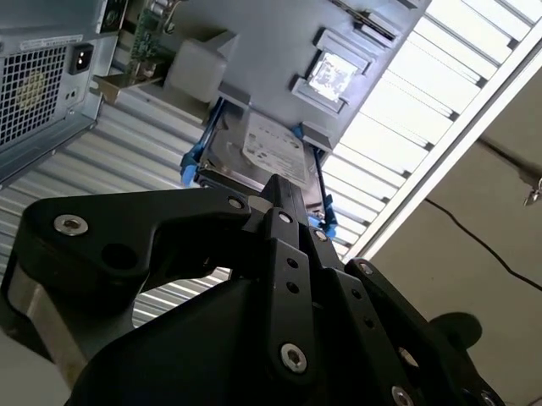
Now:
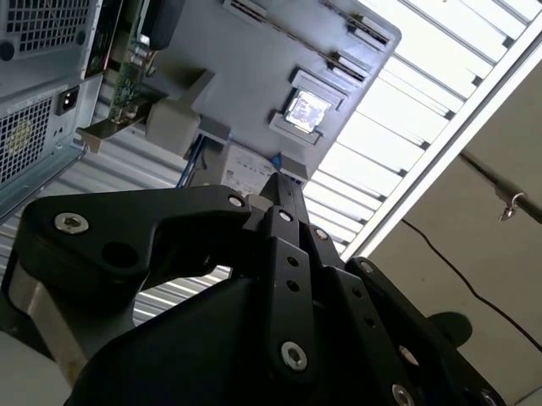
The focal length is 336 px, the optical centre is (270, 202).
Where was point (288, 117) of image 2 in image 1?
[311, 83]
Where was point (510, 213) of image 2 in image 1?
[535, 197]
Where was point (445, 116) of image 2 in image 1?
[476, 83]
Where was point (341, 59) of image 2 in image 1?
[371, 15]
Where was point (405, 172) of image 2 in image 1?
[431, 146]
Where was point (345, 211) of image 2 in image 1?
[366, 188]
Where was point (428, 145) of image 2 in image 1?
[457, 115]
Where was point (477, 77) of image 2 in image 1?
[513, 39]
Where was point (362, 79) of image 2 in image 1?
[392, 37]
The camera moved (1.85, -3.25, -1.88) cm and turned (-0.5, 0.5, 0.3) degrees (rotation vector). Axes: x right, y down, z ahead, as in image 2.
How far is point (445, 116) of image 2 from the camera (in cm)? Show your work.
Match in image 1: (476, 83)
Lens distortion: small
With the camera's turn undone = (476, 83) rotated by (0.5, -0.5, -0.3) degrees = (472, 79)
Parallax in y = 79 - 116 = -37 px
Pixels from centre = 79 - 202 = -123 px
Depth = (focal length * move down - pixels from centre * move ahead) / parallax = (336 * (-3.25) - (-123) * (-1.88)) / (-37) = (-1092 - 231.24) / (-37) = -1323.24 / (-37) = 35.8 cm
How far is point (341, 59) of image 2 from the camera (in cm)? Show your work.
Match in image 1: (371, 15)
Lens distortion: small
With the camera's turn undone = (371, 15) rotated by (0.5, -0.5, -0.3) degrees = (367, 11)
Parallax in y = 11 - 59 = -48 px
Pixels from centre = 11 - 202 = -191 px
Depth = (focal length * move down - pixels from centre * move ahead) / parallax = (336 * (-3.25) - (-191) * (-1.88)) / (-48) = (-1092 - 359.08) / (-48) = -1451.08 / (-48) = 30.2 cm
